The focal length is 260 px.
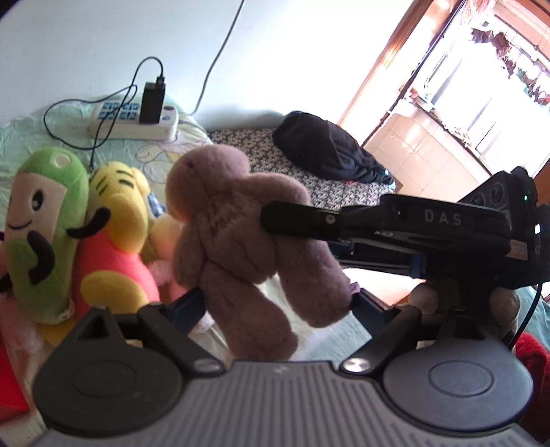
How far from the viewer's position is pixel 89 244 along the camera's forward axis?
0.505 ft

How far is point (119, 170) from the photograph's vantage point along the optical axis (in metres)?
0.191

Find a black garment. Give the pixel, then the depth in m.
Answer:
(327, 151), 0.745 m

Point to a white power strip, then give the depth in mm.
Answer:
(134, 120), 353 mm

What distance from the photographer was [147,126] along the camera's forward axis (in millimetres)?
363

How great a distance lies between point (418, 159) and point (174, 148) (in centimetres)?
235.3

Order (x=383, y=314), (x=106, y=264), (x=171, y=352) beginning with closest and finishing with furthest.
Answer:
(x=171, y=352)
(x=383, y=314)
(x=106, y=264)

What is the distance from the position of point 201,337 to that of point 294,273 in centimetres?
17.0

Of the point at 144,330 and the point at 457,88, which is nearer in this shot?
the point at 144,330

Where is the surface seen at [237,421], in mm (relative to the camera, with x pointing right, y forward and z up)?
(-10, 42, -40)

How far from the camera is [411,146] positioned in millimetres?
2155

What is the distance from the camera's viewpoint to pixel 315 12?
57.6 cm

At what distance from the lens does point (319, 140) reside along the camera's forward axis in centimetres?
73.5

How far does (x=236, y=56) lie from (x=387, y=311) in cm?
71.8

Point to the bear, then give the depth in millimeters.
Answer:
[241, 248], 117 millimeters

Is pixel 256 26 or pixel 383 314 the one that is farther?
pixel 256 26

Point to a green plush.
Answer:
[41,224]

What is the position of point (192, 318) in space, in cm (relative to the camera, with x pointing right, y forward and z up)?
(-4.3, 11.0, -4.2)

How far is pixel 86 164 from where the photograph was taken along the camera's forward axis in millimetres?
294

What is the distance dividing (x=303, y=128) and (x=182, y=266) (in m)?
0.720

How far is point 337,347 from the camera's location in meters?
0.288
